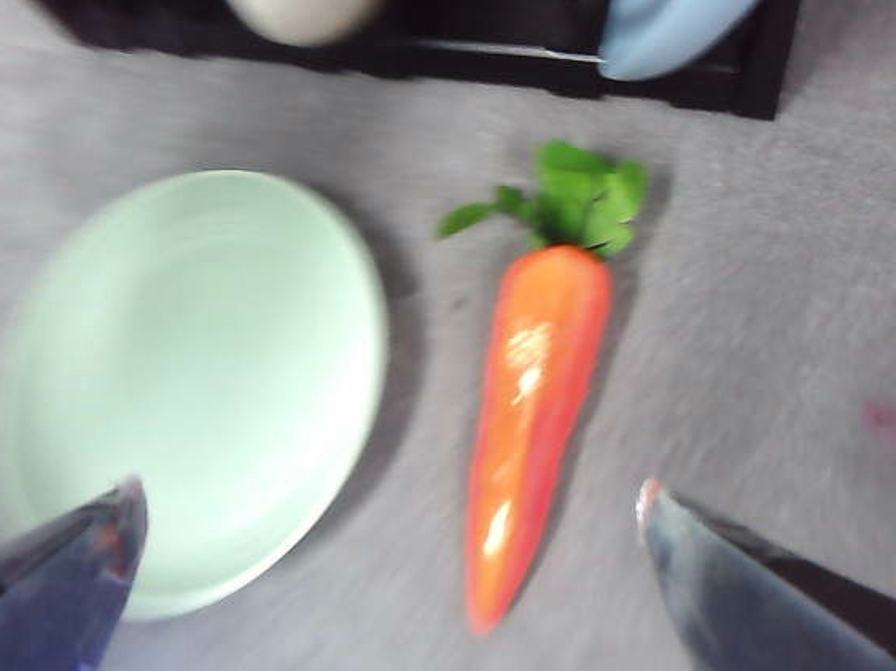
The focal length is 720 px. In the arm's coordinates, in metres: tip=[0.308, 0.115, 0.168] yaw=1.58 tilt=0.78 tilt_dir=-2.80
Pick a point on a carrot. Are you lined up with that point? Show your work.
Carrot: pixel (533, 399)
Where the gripper would land if lowered straight down: (514, 563)
Error right in the picture ≈ 0.014 m
Error up in the picture ≈ 0.055 m
Picture right, in the arm's axes = (cos(yaw), sin(yaw)) = (cos(1.58), sin(1.58)) = (-0.009, 1.000)
Picture up, in the arm's axes = (-sin(yaw), cos(yaw)) = (-1.000, -0.009)
Move = error right × picture right + error up × picture up = 0.014 × (-0.009, 1.000) + 0.055 × (-1.000, -0.009) = (-0.055, 0.014) m
Target = tip + move = (0.308, 0.115) + (-0.055, 0.014) = (0.253, 0.129) m
Length of the move = √((-0.055)² + 0.014²) = 0.057 m
Lined up (within 0.02 m)? 0.057 ≥ 0.02, so no
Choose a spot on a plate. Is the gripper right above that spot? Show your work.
Plate: pixel (188, 380)
Where the gripper would land if lowered straight down: (514, 563)
Error right in the picture ≈ -0.153 m
Error up in the picture ≈ 0.088 m
Picture right, in the arm's axes = (cos(yaw), sin(yaw)) = (cos(1.58), sin(1.58)) = (-0.009, 1.000)
Picture up, in the arm's axes = (-sin(yaw), cos(yaw)) = (-1.000, -0.009)
Move = error right × picture right + error up × picture up = -0.153 × (-0.009, 1.000) + 0.088 × (-1.000, -0.009) = (-0.087, -0.154) m
Target = tip + move = (0.308, 0.115) + (-0.087, -0.154) = (0.221, -0.039) m
Length of the move = √((-0.087)² + (-0.154)²) = 0.177 m
Lined up (within 0.02 m)? 0.177 ≥ 0.02, so no
